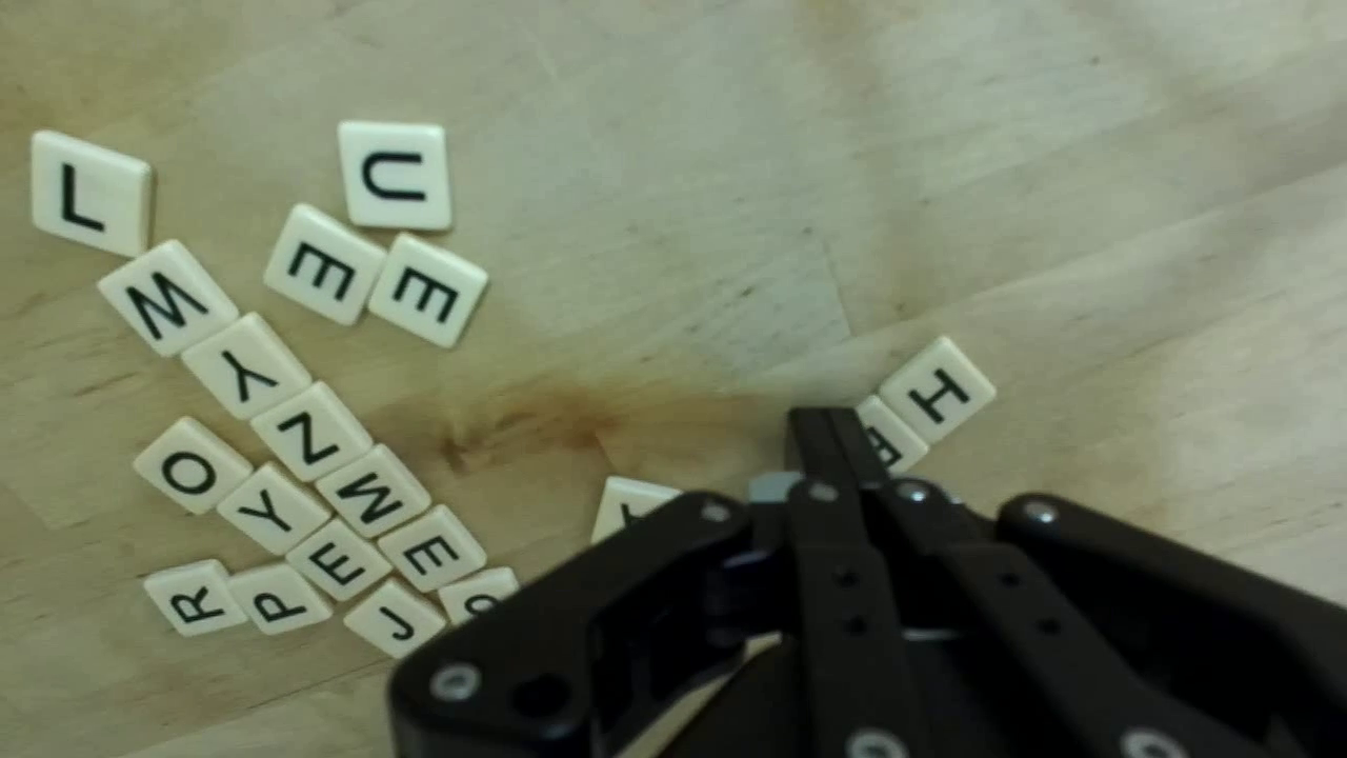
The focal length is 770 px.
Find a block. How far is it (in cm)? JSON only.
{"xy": [899, 438], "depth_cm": 17.5}
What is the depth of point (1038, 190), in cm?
15.1
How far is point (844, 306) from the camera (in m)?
0.161
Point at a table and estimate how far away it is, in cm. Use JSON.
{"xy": [1104, 159], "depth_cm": 14.9}
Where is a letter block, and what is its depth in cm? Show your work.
Position in the image: (314, 432)
Opposite edges: (285, 401), (340, 465)
Size in the image = √((340 − 285)² + (465 − 401)²) = 84 px
Physical size ≈ 1.8 cm
Distance from the camera = focal length × physical size ÷ size in the image = 770 × 1.8 ÷ 84 = 16.5 cm
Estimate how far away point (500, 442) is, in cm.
17.5
